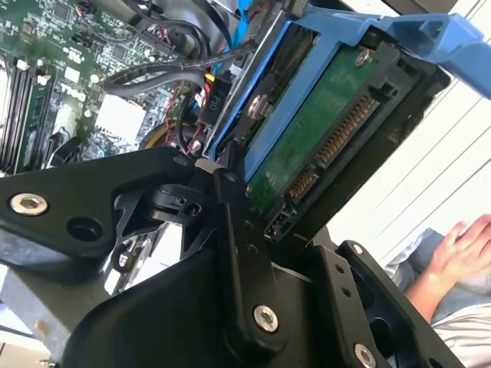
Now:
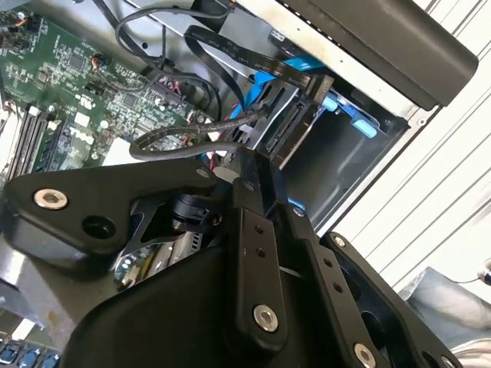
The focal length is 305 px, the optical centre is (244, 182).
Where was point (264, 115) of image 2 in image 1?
[250, 49]
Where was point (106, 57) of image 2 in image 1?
[91, 4]
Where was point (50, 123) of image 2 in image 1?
[39, 77]
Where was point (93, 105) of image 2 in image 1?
[82, 58]
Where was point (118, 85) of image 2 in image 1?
[106, 36]
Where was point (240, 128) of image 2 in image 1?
[230, 70]
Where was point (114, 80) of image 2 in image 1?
[102, 31]
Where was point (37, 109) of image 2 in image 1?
[25, 63]
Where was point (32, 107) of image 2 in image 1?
[20, 61]
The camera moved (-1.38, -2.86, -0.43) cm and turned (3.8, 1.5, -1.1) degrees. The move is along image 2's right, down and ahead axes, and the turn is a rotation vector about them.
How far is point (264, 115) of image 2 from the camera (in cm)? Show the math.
Same point in image 1: (250, 49)
Lens distortion: small
Without the rotation = (250, 49) rotated by (-3.8, -1.5, 1.1) degrees = (244, 73)
Parallax in y = 73 − 115 = -42 px
Pixels from centre = 73 − 182 = -109 px
Depth = (focal length × move down − pixels from centre × move ahead) ÷ parallax = (305 × (-2.86) − (-109) × (-0.43)) ÷ (-42) = (-872.3 − 46.87) ÷ (-42) = -919.17 ÷ (-42) = 21.9 cm
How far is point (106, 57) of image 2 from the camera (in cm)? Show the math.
Same point in image 1: (91, 4)
Lens distortion: small
Without the rotation = (91, 4) rotated by (-3.8, -1.5, 1.1) degrees = (90, 25)
Parallax in y = 25 − 57 = -32 px
Pixels from centre = 25 − 182 = -157 px
Depth = (focal length × move down − pixels from centre × move ahead) ÷ parallax = (305 × (-2.86) − (-157) × (-0.43)) ÷ (-32) = (-872.3 − 67.51) ÷ (-32) = -939.81 ÷ (-32) = 29.4 cm
